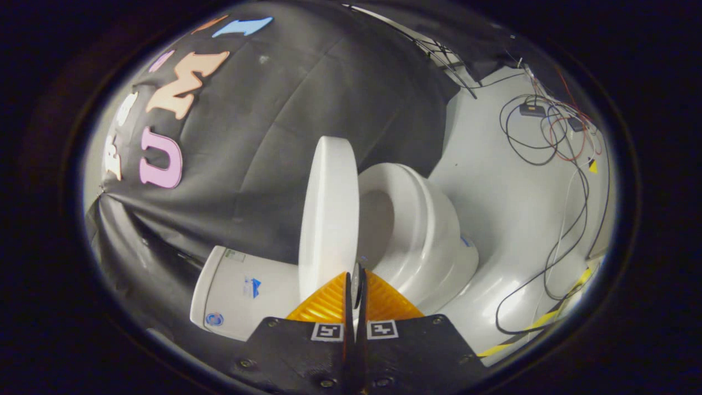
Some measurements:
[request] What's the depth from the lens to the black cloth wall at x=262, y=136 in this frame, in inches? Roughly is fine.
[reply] Roughly 22 in from the viewpoint.
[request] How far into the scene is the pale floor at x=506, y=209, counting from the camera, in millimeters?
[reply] It's about 297 mm away.
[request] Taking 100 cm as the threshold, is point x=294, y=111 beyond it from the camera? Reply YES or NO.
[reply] NO
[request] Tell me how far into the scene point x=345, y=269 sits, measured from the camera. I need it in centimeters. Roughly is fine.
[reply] Its depth is about 14 cm.
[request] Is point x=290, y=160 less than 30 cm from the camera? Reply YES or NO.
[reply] NO
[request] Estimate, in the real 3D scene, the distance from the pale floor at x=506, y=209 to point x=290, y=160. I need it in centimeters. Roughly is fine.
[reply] Around 68 cm, point to point.
